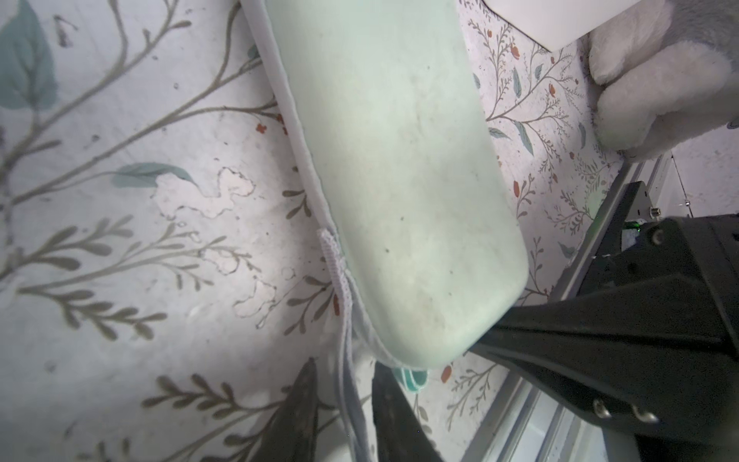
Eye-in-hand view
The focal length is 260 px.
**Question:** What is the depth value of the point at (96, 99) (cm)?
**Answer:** 7.6

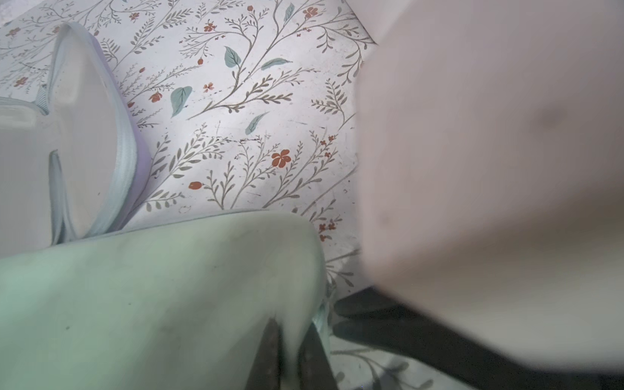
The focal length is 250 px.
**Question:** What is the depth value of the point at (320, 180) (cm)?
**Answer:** 15.7

